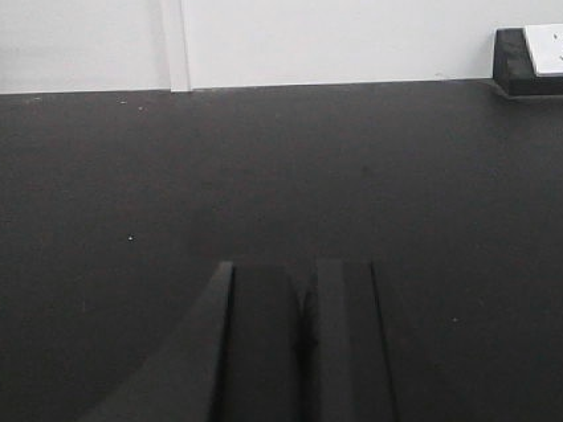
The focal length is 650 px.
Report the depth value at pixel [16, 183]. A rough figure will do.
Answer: Roughly 64 centimeters
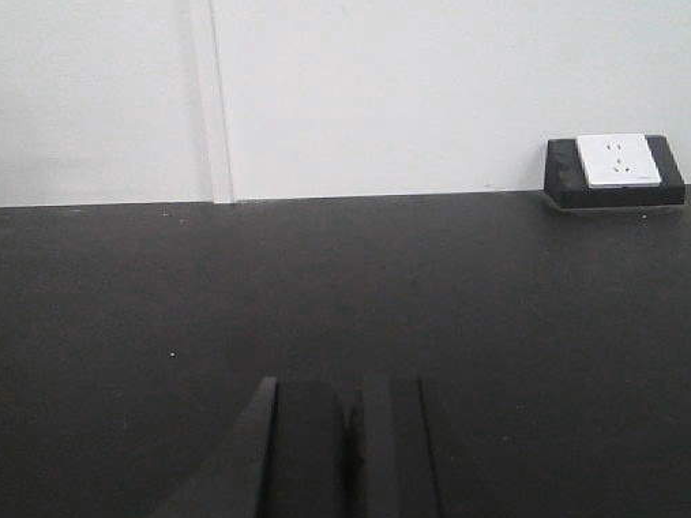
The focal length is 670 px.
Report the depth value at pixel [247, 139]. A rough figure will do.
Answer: Roughly 87 centimeters
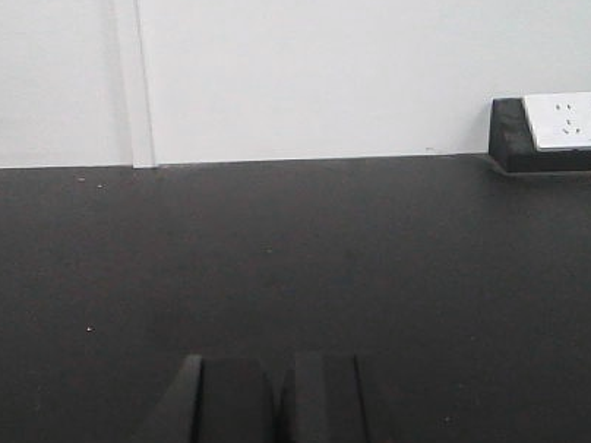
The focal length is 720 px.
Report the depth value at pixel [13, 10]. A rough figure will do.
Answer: Roughly 83 centimeters
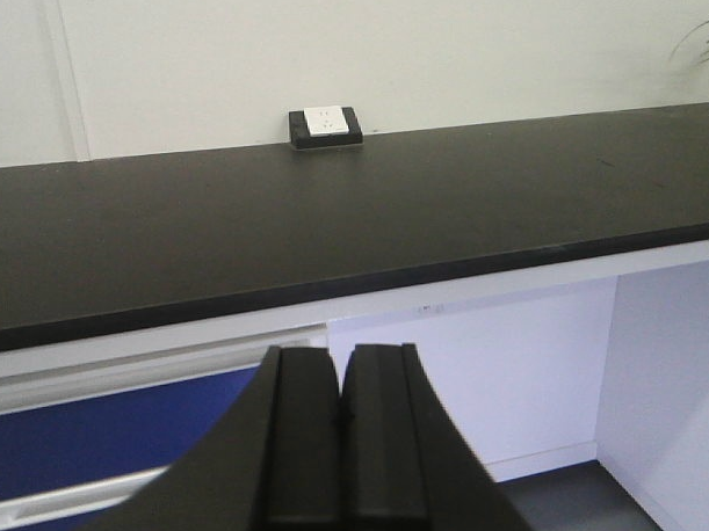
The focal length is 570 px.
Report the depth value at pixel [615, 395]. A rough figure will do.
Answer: Roughly 126 centimeters
